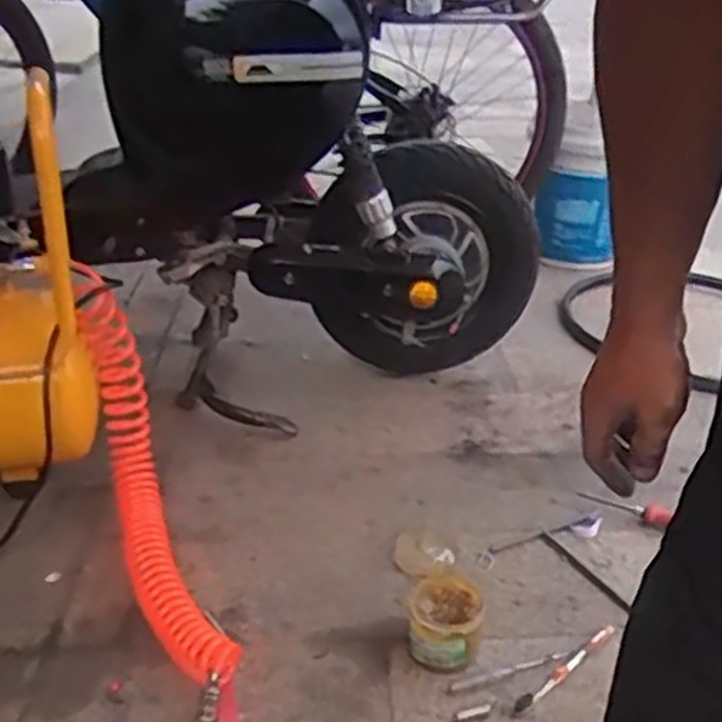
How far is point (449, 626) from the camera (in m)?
0.972
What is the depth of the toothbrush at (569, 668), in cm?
99.9
